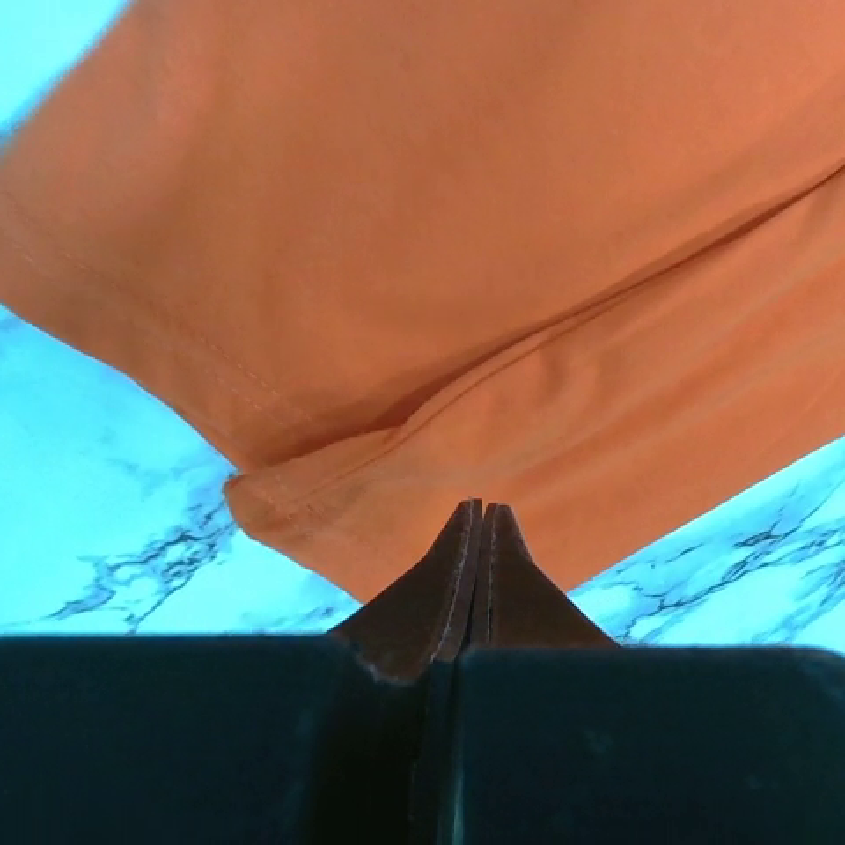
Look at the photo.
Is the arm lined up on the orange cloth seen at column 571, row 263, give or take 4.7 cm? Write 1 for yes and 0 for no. 1
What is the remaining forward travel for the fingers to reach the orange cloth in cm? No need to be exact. around 7 cm
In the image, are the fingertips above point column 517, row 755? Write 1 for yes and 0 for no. 1
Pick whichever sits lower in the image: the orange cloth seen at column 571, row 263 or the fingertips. the fingertips
